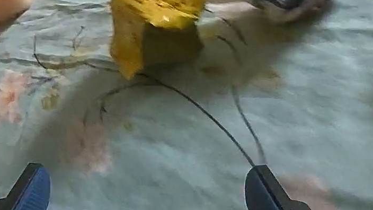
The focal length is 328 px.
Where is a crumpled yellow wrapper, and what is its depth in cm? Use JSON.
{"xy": [157, 28], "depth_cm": 16.9}
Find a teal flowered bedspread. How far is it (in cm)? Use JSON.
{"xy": [323, 121], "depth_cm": 13.2}
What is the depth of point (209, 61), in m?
0.190
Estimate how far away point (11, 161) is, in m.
0.212
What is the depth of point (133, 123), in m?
0.185
